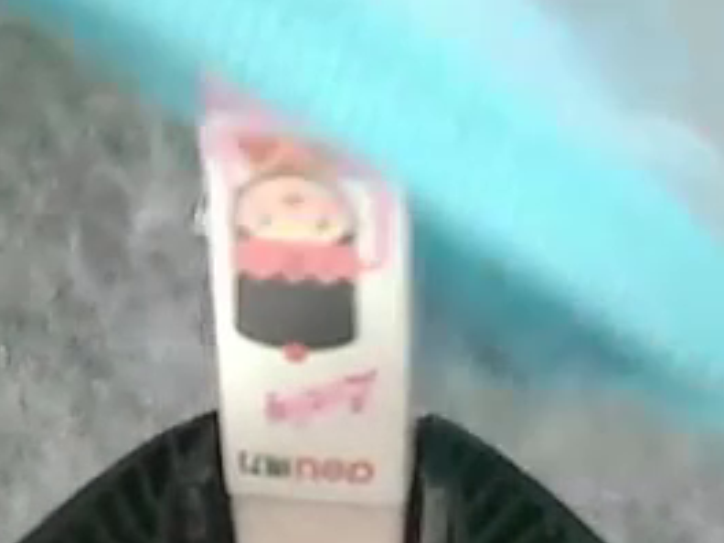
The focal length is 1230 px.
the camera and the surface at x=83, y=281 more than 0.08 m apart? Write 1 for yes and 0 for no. 1
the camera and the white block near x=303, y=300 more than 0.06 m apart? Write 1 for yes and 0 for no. 1
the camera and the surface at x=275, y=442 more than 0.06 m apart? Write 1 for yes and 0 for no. 1
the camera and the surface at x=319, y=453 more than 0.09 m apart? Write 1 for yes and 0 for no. 1
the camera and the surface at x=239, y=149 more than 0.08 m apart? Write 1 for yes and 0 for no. 1
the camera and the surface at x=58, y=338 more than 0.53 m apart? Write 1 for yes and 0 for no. 0
